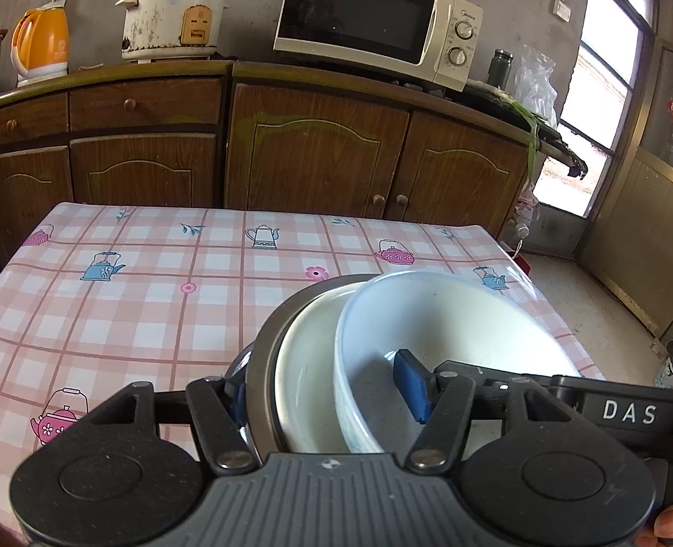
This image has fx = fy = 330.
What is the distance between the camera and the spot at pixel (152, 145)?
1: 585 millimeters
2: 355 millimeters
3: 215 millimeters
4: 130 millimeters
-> 1
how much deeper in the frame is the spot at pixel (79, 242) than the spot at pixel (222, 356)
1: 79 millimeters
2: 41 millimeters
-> 1
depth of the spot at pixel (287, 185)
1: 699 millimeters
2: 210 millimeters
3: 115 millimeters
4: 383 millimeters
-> 1
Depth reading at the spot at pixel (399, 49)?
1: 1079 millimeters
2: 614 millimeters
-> 2
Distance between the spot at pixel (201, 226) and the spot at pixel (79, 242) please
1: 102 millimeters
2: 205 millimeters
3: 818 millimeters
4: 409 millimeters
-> 2
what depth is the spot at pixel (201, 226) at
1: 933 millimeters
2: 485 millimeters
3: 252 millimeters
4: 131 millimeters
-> 2
